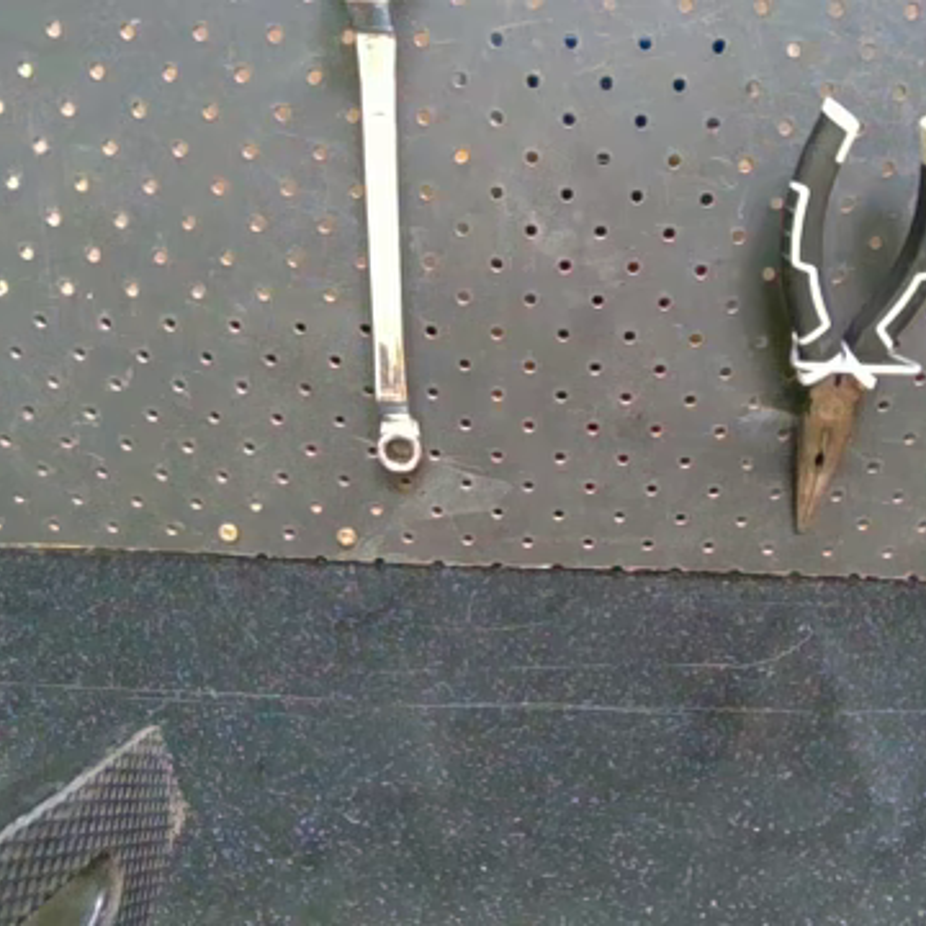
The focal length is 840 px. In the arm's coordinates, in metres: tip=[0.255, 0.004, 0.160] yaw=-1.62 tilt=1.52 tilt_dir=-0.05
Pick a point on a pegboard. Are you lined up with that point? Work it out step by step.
Pegboard: pixel (60, 261)
Going straight down, the gripper lands: below the picture
Error right in the picture ≈ -0.208 m
Error up in the picture ≈ 0.240 m
Picture right, in the arm's axes = (cos(yaw), sin(yaw)) = (cos(-1.62), sin(-1.62)) = (-0.049, -0.999)
Picture up, in the arm's axes = (-sin(yaw), cos(yaw)) = (0.999, -0.049)
Move = error right × picture right + error up × picture up = -0.208 × (-0.049, -0.999) + 0.240 × (0.999, -0.049) = (0.250, 0.196) m
Goal = tip + move = (0.255, 0.004) + (0.250, 0.196) = (0.505, 0.200) m
Distance to move = √(0.250² + 0.196²) = 0.318 m
Lined up (within 0.02 m)? 0.318 ≥ 0.02, so no
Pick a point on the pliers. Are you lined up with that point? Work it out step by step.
Pliers: pixel (808, 263)
Going straight down, the gripper lands: below the picture
Error right in the picture ≈ 0.075 m
Error up in the picture ≈ 0.229 m
Picture right, in the arm's axes = (cos(yaw), sin(yaw)) = (cos(-1.62), sin(-1.62)) = (-0.049, -0.999)
Picture up, in the arm's axes = (-sin(yaw), cos(yaw)) = (0.999, -0.049)
Move = error right × picture right + error up × picture up = 0.075 × (-0.049, -0.999) + 0.229 × (0.999, -0.049) = (0.225, -0.086) m
Goal = tip + move = (0.255, 0.004) + (0.225, -0.086) = (0.480, -0.082) m
Distance to move = √(0.225² + (-0.086)²) = 0.241 m
Lined up (within 0.02 m)? 0.241 ≥ 0.02, so no
